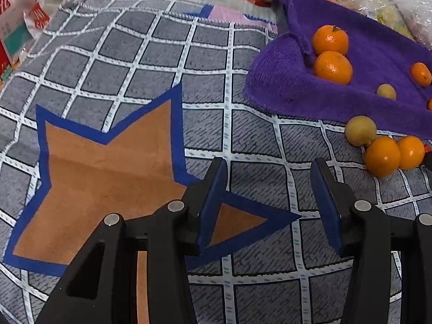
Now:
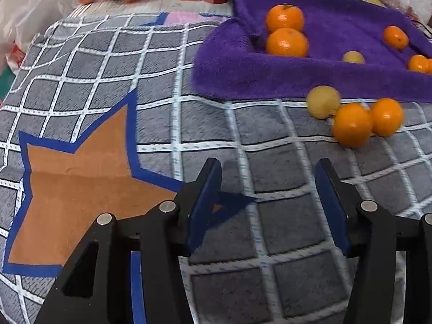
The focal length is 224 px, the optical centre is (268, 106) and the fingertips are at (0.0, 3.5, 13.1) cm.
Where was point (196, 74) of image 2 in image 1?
[249, 83]
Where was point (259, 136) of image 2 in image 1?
[303, 155]
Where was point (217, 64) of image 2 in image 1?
[272, 78]
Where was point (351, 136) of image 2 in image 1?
[382, 168]
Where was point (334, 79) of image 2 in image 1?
[371, 110]
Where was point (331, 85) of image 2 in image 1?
[370, 117]
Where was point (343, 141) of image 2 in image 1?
[372, 170]
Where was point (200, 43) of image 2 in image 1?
[249, 48]
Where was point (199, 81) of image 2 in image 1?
[252, 91]
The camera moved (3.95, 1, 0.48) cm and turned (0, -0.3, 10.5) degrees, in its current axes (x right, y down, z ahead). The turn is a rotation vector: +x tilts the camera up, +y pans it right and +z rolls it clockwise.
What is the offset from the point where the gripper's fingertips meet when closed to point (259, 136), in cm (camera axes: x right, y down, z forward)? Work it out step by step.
Same point in image 1: (303, 155)
Lens distortion: small
Corrected for the turn = (303, 155) rotated by (0, 0.3, -10.5) degrees = (313, 148)
Shift in x = 313 − 259 = 54 px
Pixels from centre = 313 − 268 = 45 px
Depth = (focal length × move right − pixels from centre × move ahead) / shift = (224 × 3.95 − 45 × 0.48) / 54 = (884.8 − 21.6) / 54 = 863.2 / 54 = 16.0 cm
Right of the camera = (x − centre x) × depth / focal length = (259 − 268) × 16.0 / 224 = -0.6 cm
Down from the camera = (y − centre y) × depth / focal length = (136 − 106) × 16.0 / 224 = 2.1 cm
From the fingertips = (right, down, depth) − fingertips = (-0.6, 2.1, 16.0) − (0.0, 3.5, 13.1) = (-0.6, -1.4, 2.9) cm
Between the fingers? no
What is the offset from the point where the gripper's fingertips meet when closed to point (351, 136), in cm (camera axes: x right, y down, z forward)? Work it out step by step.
Same point in image 1: (382, 168)
Lens distortion: too large to triangulate
Depth ≈ 15.5 cm
Right of the camera ≈ 6.0 cm
Down from the camera ≈ 2.2 cm
From the fingertips = (right, down, depth) − fingertips = (6.0, 2.2, 15.5) − (0.0, 3.5, 13.1) = (6.0, -1.3, 2.4) cm
Between the fingers? no
